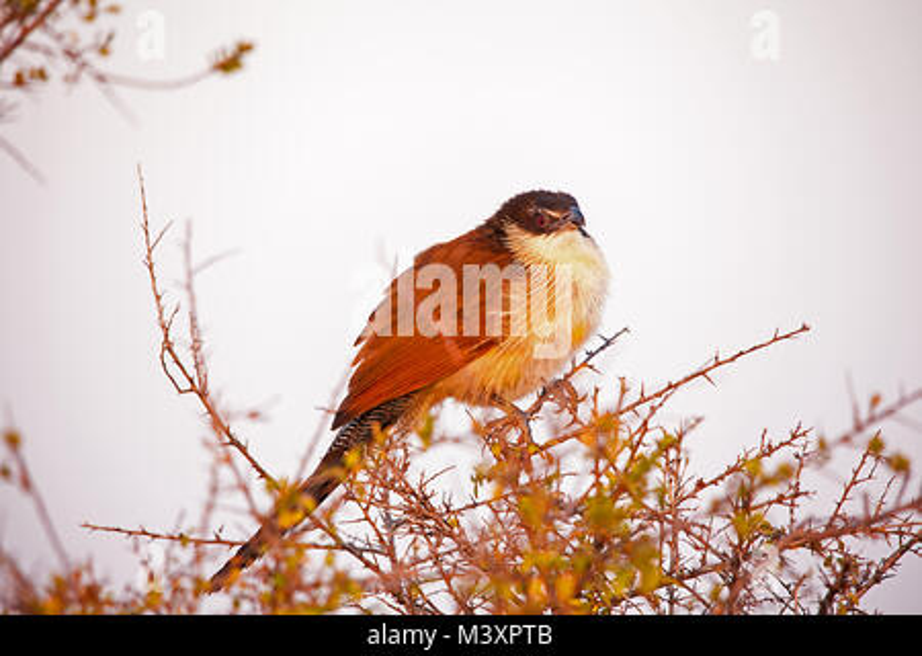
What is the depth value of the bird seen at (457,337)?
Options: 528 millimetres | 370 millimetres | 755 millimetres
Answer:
755 millimetres
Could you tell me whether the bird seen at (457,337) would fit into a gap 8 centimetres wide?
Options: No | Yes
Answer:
No
